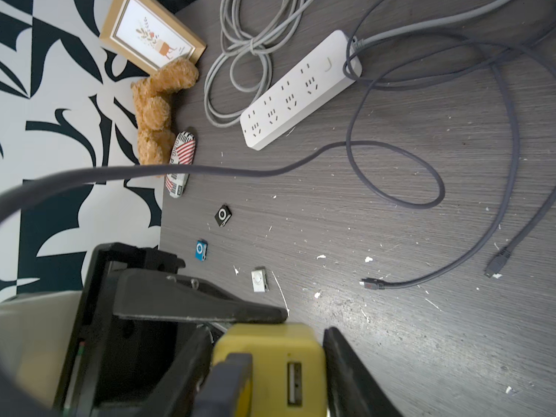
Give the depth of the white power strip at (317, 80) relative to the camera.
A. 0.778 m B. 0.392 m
B
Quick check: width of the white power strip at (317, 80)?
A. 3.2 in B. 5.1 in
A
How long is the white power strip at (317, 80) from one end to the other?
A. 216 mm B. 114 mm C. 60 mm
A
